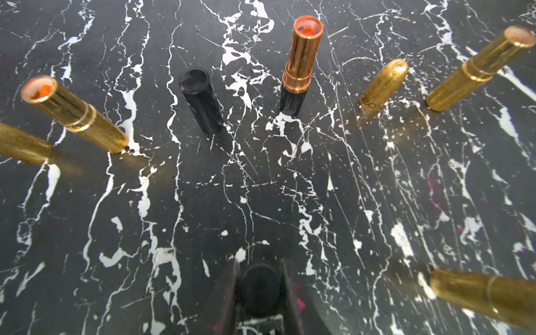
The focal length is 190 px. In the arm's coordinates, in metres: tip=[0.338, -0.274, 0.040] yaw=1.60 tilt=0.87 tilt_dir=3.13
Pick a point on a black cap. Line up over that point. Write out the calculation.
Black cap: pixel (260, 285)
Where the gripper would land: (260, 264)
Offset right in the image ≈ -0.002 m
Offset up in the image ≈ -0.003 m
Image right, in the arm's axes = (cos(yaw), sin(yaw)) = (cos(1.60), sin(1.60)) = (-0.029, 1.000)
Image up, in the arm's axes = (-sin(yaw), cos(yaw)) = (-1.000, -0.029)
Move = offset right × image right + offset up × image up = -0.002 × (-0.029, 1.000) + (-0.003) × (-1.000, -0.029) = (0.003, -0.002) m
Goal = tip + move = (0.338, -0.274) + (0.003, -0.002) = (0.341, -0.276) m
Distance to move = √(0.003² + (-0.002)²) = 0.004 m
Lined up already (within 0.02 m)? 0.004 < 0.02, so yes
